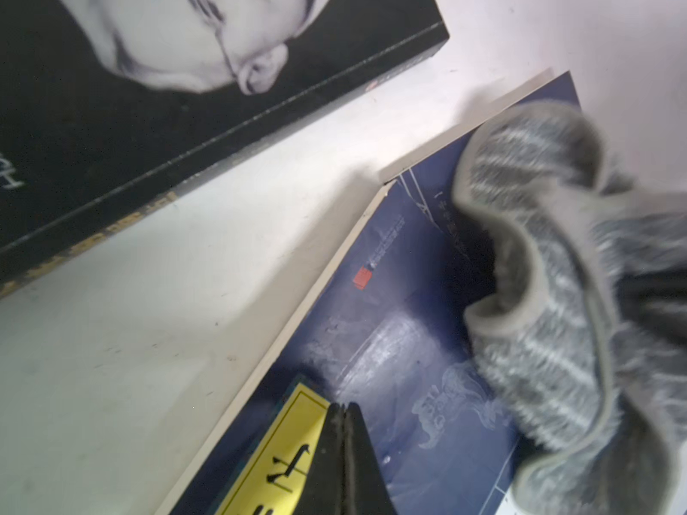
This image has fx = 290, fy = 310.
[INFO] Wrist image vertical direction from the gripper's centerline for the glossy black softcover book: up
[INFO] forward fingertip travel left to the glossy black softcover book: 3.2 centimeters
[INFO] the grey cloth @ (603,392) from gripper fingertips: 9.8 centimeters
